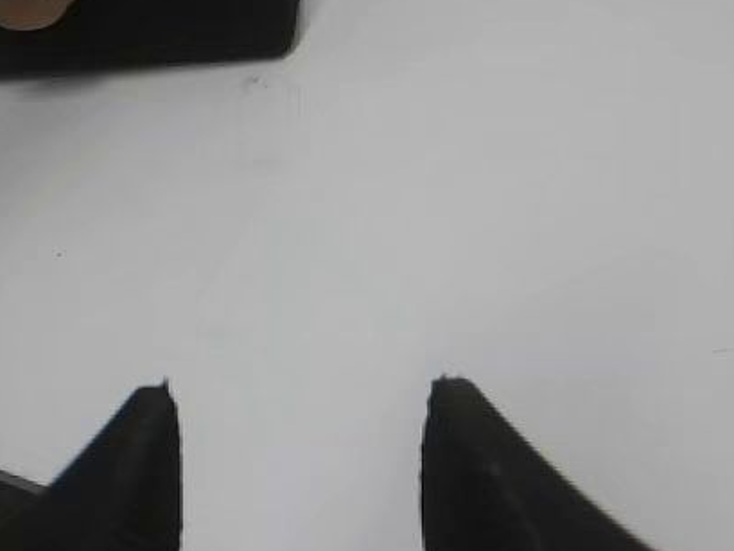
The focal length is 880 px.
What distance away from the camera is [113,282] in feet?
1.290

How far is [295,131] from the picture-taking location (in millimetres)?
451

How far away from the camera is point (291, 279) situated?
0.400m

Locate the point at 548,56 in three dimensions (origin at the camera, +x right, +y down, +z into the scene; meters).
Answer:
(0.099, -0.121, 0.493)

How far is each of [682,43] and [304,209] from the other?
0.791ft

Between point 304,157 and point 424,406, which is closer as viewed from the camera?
point 424,406

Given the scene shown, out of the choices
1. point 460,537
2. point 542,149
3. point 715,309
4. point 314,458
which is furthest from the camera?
point 542,149

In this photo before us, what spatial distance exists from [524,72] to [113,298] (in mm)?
252

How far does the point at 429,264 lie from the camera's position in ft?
1.340

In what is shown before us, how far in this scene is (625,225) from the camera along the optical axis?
429mm

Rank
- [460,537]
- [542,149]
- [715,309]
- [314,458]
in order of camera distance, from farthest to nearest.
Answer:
[542,149], [715,309], [314,458], [460,537]

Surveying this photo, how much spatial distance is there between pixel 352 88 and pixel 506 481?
39.9 centimetres

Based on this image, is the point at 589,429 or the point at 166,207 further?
the point at 166,207

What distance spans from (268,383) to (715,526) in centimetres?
18.2

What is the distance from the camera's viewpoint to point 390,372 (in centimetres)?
37.6

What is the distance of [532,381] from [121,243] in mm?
196

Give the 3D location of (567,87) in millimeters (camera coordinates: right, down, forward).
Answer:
(107, -101, 480)

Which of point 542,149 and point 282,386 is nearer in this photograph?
point 282,386

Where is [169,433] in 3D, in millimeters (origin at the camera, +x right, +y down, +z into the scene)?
(-24, 19, 104)

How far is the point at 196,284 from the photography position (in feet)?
1.297

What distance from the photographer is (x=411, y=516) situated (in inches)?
13.47

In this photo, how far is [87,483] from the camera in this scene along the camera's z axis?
89mm
